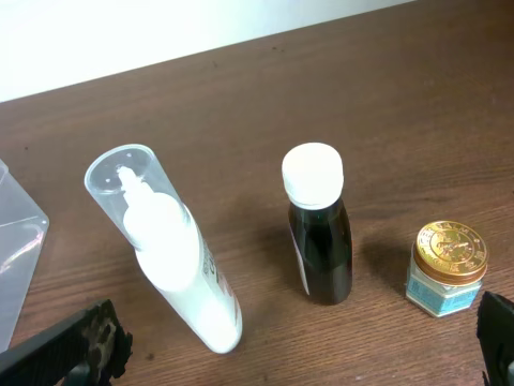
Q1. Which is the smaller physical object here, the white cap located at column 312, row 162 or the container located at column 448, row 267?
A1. The white cap.

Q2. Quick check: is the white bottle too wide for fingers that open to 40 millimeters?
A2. No.

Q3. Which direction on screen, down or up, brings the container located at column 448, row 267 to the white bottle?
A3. Up.

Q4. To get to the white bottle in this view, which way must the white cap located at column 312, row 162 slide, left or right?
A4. Left.

